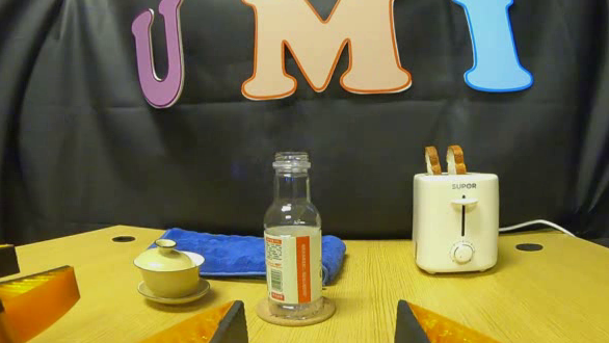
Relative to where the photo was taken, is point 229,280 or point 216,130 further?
point 216,130

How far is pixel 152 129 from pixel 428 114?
63.4 cm

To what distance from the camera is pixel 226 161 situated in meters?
0.72

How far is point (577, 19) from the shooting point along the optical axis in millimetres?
516

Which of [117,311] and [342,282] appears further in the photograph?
[342,282]

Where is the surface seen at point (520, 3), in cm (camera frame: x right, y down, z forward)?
(48.8, -44.0, 55.1)

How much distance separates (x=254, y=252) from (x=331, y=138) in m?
0.30

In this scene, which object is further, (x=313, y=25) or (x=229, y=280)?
(x=313, y=25)

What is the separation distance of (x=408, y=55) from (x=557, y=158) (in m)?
0.42

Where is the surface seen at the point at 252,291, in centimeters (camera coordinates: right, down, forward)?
(-7.2, 18.0, 41.1)

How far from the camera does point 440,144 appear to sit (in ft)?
2.03

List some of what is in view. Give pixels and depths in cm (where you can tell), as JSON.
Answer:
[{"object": "lidded teacup", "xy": [167, 274], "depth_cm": 33.8}, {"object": "table", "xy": [601, 312]}, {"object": "toaster", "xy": [457, 220], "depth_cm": 41.6}, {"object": "coaster", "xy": [295, 314], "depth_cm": 32.2}, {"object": "water bottle", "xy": [292, 239]}, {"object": "towel", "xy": [231, 251], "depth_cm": 50.6}]

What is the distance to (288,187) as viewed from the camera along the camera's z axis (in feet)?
1.10

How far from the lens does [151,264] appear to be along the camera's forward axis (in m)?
0.34

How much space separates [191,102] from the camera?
2.312 ft

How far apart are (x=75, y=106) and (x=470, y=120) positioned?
0.99m

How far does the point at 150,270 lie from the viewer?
13.13 inches

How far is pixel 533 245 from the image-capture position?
51.6 cm
